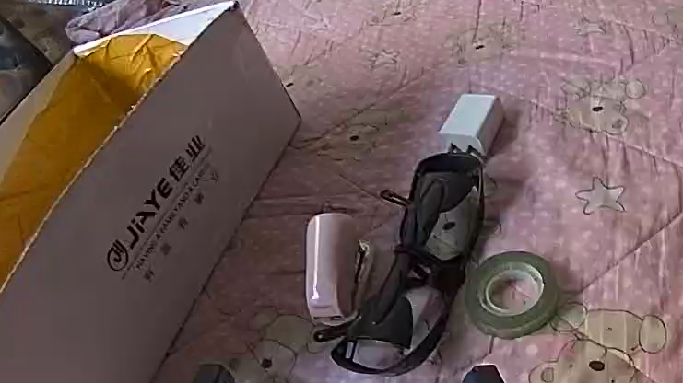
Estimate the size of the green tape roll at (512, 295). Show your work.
Physical span ≈ 4.8 cm
Edges: (465, 295), (559, 295)
Apparent span = 559 - 465 = 94 px
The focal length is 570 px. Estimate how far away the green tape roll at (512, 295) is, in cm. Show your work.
Depth = focal length · physical span / apparent span = 570 · 4.8 / 94 = 29.1 cm
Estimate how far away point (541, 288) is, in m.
0.28
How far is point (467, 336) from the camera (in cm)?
27.9
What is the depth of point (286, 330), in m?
0.33
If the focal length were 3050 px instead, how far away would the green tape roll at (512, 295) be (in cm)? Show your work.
Depth = focal length · physical span / apparent span = 3050 · 4.8 / 94 = 155.7 cm
